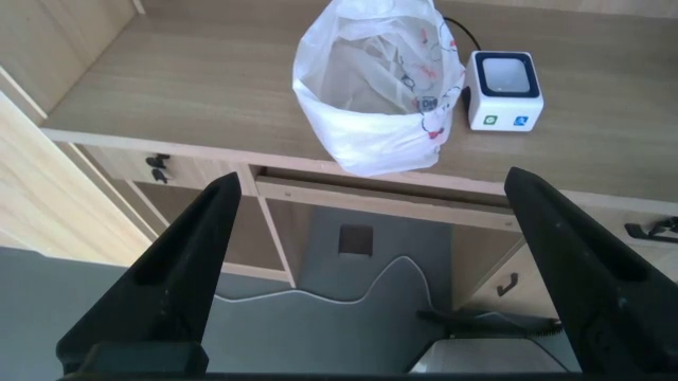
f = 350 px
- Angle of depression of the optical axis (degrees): 56
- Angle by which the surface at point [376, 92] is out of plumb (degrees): 83
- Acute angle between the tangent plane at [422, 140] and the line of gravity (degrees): 15
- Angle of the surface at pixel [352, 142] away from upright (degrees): 14
